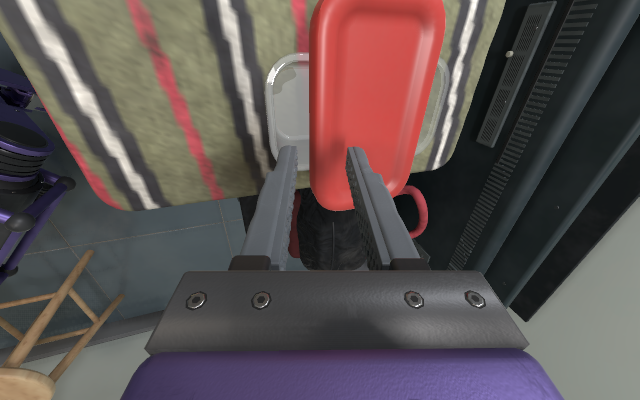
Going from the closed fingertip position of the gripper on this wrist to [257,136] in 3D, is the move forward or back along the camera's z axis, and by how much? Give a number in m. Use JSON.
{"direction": "forward", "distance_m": 0.079}

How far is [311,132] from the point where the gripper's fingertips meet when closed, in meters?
0.034

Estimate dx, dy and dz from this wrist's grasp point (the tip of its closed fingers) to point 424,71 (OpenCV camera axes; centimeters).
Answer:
(7.8, -6.7, 1.4)

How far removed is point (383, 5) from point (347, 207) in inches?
5.99

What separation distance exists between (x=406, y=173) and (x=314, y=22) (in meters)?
0.145

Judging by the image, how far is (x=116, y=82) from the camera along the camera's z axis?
189mm

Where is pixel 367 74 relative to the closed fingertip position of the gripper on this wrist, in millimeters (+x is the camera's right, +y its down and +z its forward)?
(33, -61, 6)

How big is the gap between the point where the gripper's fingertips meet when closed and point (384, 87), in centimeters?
7.5

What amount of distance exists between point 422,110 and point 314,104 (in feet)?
0.305

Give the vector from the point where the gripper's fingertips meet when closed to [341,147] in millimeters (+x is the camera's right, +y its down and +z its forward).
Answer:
(17, -14, 31)

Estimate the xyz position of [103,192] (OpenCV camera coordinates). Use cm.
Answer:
(-20.8, -0.7, 22.9)

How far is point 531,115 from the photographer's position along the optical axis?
0.333 m

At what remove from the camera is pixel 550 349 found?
721 mm

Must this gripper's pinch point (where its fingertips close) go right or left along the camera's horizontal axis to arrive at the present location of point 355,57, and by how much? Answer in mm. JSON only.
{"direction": "right", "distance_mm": 23}

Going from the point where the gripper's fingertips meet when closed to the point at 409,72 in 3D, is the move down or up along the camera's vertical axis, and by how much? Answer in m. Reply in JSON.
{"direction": "up", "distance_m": 0.067}

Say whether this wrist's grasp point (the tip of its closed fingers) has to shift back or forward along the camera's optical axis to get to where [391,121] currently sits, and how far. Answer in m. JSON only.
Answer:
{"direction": "forward", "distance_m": 0.032}

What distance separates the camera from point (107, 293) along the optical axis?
1161mm

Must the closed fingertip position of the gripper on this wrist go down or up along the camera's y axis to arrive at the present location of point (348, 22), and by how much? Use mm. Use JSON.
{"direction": "up", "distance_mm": 83}

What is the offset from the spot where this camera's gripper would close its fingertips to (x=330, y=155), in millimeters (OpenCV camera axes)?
(7, -7, 29)

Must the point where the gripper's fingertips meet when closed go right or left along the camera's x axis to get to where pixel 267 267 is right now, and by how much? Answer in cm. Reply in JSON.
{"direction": "left", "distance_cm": 1.8}
